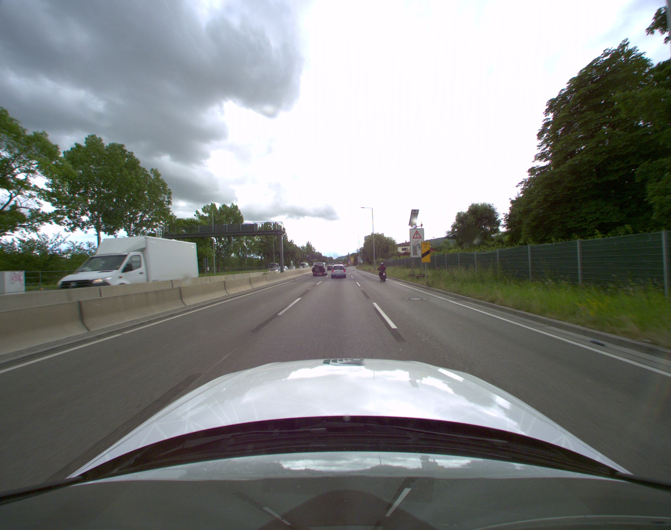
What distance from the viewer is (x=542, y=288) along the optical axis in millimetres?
9801

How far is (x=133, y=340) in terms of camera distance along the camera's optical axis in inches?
210

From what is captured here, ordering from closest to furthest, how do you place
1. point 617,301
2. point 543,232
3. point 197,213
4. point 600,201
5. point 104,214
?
point 617,301, point 600,201, point 543,232, point 104,214, point 197,213

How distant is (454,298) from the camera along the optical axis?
11.1 meters

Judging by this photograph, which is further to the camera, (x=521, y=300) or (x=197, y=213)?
(x=197, y=213)

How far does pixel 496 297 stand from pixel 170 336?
32.4ft

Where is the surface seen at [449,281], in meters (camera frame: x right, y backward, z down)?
(6.15, -14.13, 0.99)

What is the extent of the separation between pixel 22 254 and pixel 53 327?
31313 millimetres

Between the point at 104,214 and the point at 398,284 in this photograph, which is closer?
the point at 398,284

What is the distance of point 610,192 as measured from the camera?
51.2ft

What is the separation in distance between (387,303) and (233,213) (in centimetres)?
6194

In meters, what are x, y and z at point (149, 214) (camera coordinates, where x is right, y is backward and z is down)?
(-28.29, -37.29, -7.11)

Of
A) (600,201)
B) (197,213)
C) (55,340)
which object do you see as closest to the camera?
(55,340)

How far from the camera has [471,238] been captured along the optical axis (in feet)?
104

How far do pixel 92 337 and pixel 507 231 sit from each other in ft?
123

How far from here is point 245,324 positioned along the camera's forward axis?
6.60 meters

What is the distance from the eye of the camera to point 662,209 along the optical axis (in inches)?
349

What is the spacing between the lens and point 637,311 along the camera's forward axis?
5.43m

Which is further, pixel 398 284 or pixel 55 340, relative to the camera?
pixel 398 284

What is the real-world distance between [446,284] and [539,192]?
8742mm

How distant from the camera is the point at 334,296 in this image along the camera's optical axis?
12.1 metres

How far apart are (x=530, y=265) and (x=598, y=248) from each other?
3.34 metres

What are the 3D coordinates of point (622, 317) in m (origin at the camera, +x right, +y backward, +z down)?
(5.96, -5.30, 1.13)
